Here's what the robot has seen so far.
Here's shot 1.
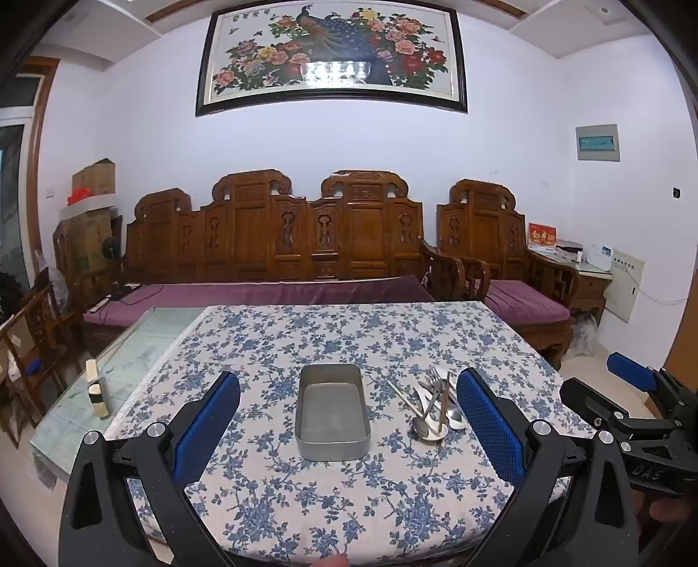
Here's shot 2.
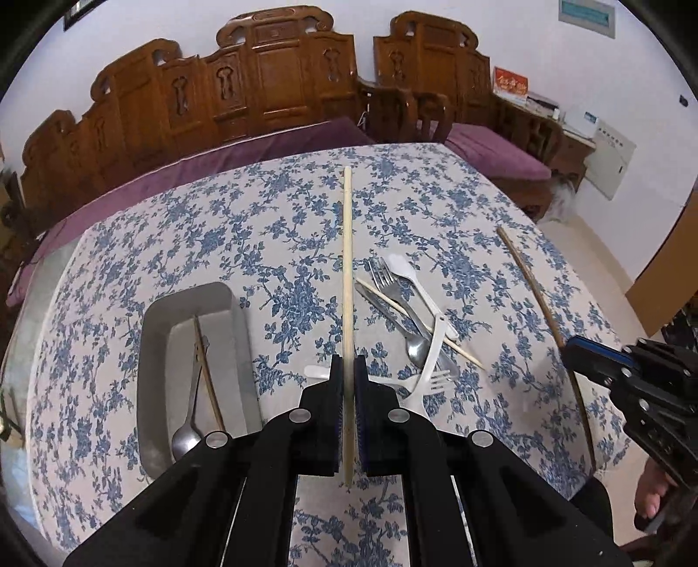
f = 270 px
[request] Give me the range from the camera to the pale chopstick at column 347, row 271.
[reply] around 154 millimeters
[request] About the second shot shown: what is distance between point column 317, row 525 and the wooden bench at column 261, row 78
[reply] around 1393 millimeters
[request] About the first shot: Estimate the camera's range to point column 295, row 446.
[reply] around 408 millimeters
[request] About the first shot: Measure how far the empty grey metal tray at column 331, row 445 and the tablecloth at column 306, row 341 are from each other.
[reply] around 397 millimeters
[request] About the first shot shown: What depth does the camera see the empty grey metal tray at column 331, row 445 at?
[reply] around 365 millimeters
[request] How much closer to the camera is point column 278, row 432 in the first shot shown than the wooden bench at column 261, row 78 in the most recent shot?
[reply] 409 millimeters
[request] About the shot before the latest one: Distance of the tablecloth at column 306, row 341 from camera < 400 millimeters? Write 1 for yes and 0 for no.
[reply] 0
